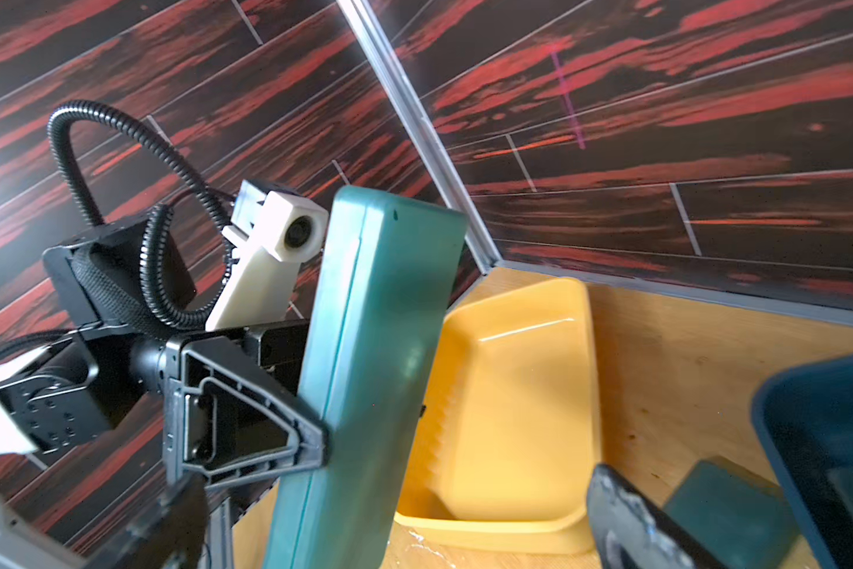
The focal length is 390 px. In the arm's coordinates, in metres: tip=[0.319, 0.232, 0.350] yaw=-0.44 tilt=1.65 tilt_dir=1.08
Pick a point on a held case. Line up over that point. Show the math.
Held case: pixel (366, 402)
Spot straight below the gripper: below the picture
Offset right in the picture ≈ -0.028 m
Offset up in the picture ≈ 0.070 m
Picture right, in the arm's axes = (cos(yaw), sin(yaw)) = (cos(-0.44), sin(-0.44)) = (0.905, -0.426)
Picture up, in the arm's axes = (-sin(yaw), cos(yaw)) = (0.426, 0.905)
Move = offset right * picture right + offset up * picture up = -0.028 * (0.905, -0.426) + 0.070 * (0.426, 0.905) = (0.004, 0.075) m
Goal = tip + move = (0.319, 0.232) + (0.004, 0.075) = (0.323, 0.307) m
Distance to move = sqrt(0.004^2 + 0.075^2) = 0.075 m
Lined up before moving (within 0.02 m)? 0.075 >= 0.02, so no
